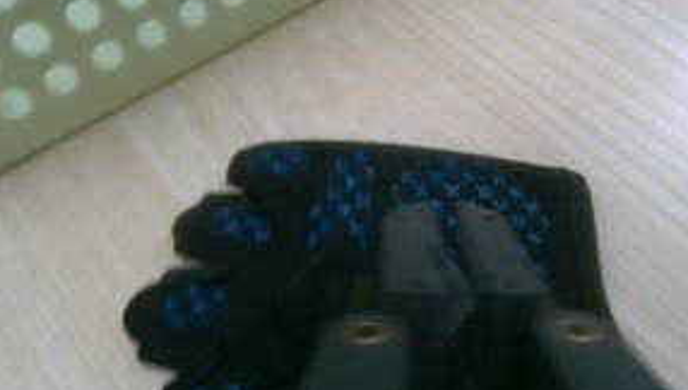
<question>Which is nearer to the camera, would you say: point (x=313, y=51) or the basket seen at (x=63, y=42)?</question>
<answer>the basket seen at (x=63, y=42)</answer>
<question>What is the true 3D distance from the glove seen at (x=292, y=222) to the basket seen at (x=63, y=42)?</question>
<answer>around 0.085m</answer>
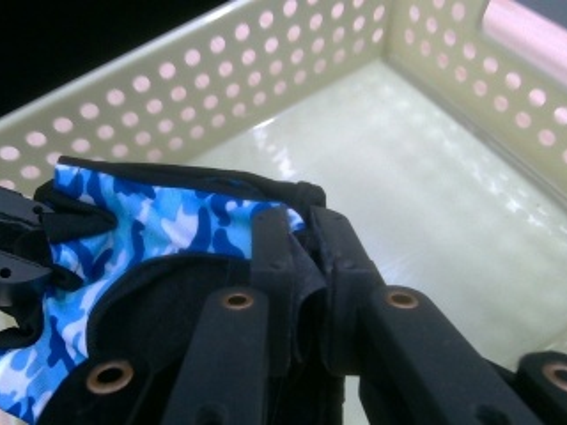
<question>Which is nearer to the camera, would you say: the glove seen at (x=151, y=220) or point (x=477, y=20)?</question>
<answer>the glove seen at (x=151, y=220)</answer>
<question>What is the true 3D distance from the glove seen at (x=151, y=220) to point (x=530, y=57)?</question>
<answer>around 0.196m</answer>
